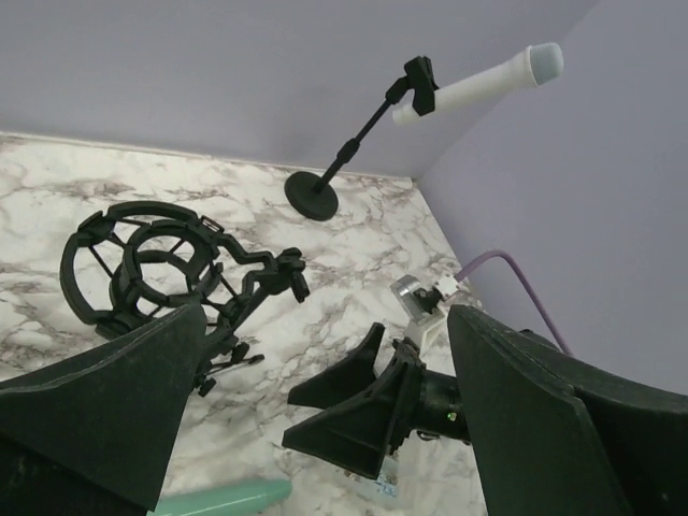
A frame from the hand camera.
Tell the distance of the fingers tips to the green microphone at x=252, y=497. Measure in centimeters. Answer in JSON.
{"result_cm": 38.1}
